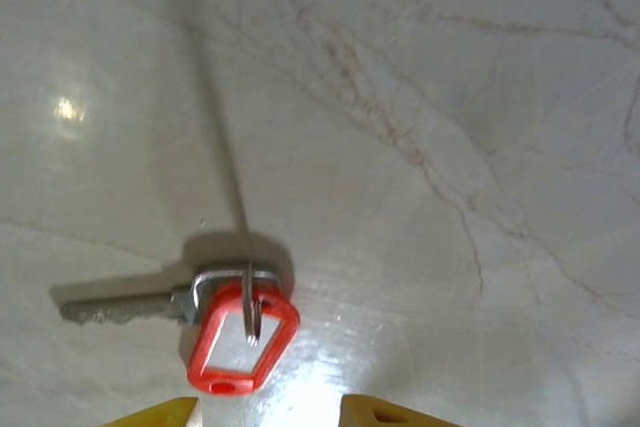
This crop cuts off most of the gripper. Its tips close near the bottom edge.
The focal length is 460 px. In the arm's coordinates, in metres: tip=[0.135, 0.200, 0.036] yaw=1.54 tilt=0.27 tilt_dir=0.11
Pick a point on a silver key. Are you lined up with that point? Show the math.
Silver key: at (181, 305)
Going straight down, the gripper lands at: (265, 335)
Gap right in the picture ≈ -0.020 m
Gap up in the picture ≈ 0.006 m
Picture right, in the arm's axes = (cos(yaw), sin(yaw)) = (cos(1.54), sin(1.54)) = (0.031, 1.000)
Picture up, in the arm's axes = (-sin(yaw), cos(yaw)) = (-1.000, 0.031)
Move = gap right * picture right + gap up * picture up = -0.020 * (0.031, 1.000) + 0.006 * (-1.000, 0.031) = (-0.007, -0.020) m
New position = tip + move = (0.135, 0.200) + (-0.007, -0.020) = (0.128, 0.180) m
Length of the move = sqrt((-0.007)^2 + (-0.020)^2) = 0.021 m
Lined up (within 0.02 m)? 0.021 >= 0.02, so no
